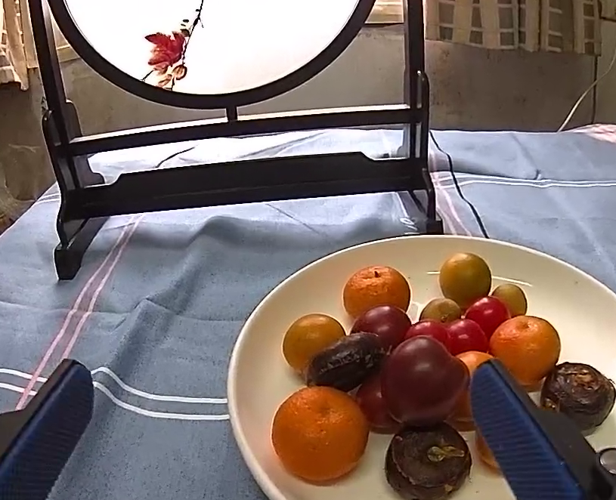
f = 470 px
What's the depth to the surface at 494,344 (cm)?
24.5 centimetres

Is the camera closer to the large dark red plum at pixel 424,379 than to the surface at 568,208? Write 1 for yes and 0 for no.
1

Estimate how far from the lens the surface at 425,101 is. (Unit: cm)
38.8 centimetres

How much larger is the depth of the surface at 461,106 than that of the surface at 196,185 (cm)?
64.6 centimetres

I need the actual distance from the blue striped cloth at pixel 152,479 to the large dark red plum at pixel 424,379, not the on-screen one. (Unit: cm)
14.7 centimetres

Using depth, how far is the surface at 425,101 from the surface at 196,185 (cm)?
22.6 centimetres

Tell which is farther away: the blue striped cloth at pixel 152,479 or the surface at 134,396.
the surface at 134,396

